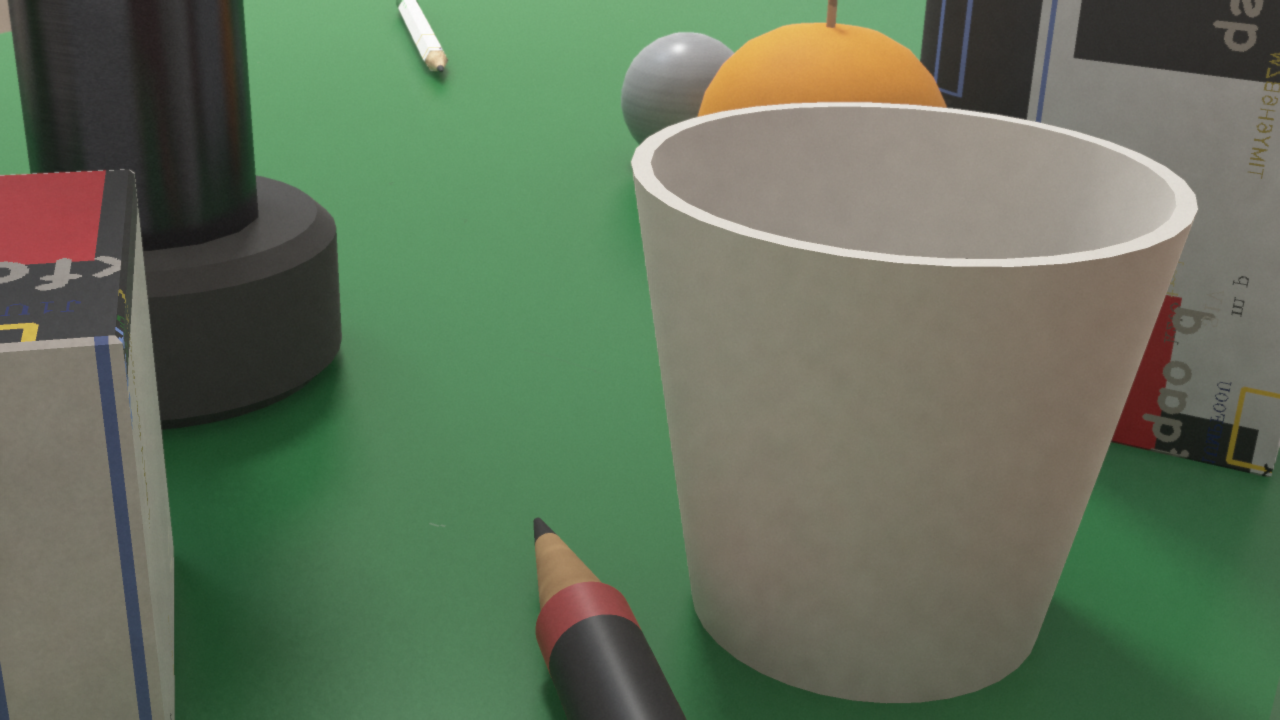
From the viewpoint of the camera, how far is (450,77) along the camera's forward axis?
2.009 ft

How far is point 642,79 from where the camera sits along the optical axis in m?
0.49

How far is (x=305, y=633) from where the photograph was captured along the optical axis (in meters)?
0.25

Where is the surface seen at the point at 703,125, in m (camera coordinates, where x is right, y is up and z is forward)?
(0.011, 0.040, 0.260)

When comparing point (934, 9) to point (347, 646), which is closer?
point (347, 646)

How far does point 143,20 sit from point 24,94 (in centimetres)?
3.4

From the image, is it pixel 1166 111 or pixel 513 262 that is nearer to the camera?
pixel 1166 111

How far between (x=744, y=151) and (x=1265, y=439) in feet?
0.42

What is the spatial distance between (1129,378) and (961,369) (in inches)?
1.41

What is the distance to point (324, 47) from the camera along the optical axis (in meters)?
0.66

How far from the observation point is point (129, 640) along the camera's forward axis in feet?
0.66

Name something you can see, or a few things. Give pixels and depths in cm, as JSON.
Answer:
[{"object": "cup", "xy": [893, 383], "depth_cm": 20.9}]

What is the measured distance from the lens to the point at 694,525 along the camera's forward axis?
0.814 ft

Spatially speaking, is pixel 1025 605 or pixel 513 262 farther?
pixel 513 262

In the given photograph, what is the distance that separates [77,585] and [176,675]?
5.2 centimetres

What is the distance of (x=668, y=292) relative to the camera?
0.749 feet

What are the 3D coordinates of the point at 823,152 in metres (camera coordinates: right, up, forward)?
(0.033, 0.037, 0.275)

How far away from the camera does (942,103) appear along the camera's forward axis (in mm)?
408
